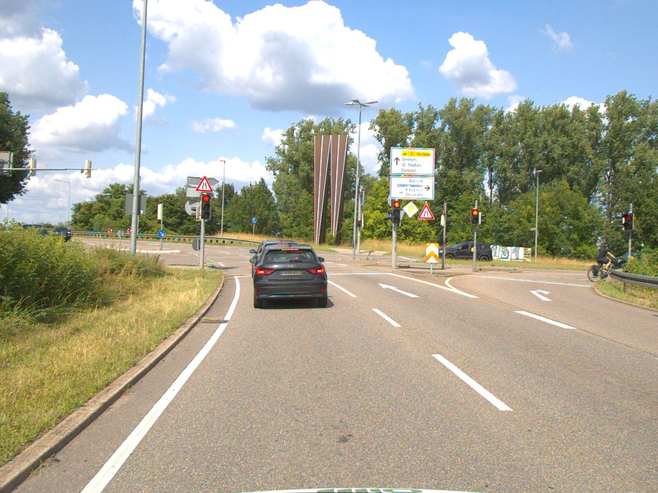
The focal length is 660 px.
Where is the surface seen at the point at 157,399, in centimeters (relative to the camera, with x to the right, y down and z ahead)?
(-168, 143, 653)

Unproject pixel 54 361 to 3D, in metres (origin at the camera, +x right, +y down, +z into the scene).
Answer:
(-3.06, 1.23, 7.44)

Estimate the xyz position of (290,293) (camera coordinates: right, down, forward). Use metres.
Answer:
(-0.86, 1.01, 14.88)

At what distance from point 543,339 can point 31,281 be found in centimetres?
800

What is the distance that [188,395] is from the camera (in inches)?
261

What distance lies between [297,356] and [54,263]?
172 inches

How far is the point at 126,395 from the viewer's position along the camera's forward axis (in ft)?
21.7

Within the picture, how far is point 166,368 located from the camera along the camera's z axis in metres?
8.09

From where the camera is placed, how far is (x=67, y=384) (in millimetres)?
6529

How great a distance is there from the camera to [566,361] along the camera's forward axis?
8741 millimetres

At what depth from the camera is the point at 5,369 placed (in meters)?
6.92

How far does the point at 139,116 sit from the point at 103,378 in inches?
570

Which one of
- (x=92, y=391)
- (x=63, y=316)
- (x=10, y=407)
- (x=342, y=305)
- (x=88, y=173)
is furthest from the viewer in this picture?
(x=88, y=173)

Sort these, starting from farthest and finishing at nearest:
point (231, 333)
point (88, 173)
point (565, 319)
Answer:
point (88, 173)
point (565, 319)
point (231, 333)

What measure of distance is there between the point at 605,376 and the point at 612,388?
62 cm

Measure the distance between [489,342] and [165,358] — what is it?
4.89m

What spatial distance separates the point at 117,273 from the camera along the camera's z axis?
15.7m

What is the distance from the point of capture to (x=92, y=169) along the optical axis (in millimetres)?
47482

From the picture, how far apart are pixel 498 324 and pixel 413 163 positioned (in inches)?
847

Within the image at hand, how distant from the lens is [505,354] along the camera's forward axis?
9237 mm

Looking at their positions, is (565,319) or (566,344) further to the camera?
(565,319)

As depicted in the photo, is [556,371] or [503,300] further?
[503,300]

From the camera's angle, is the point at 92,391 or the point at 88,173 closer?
the point at 92,391
